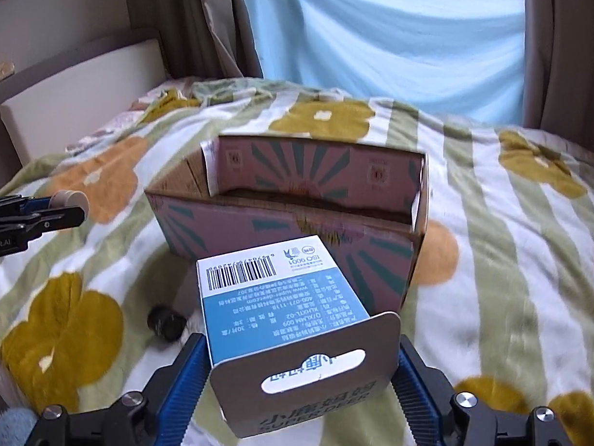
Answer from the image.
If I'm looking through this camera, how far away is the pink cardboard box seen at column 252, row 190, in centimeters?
Roughly 46.9 cm
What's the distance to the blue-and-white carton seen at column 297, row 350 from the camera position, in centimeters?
Roughly 8.8 cm
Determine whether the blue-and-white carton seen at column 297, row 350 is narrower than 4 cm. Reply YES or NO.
NO
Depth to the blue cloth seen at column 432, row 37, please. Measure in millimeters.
Roughly 744 mm
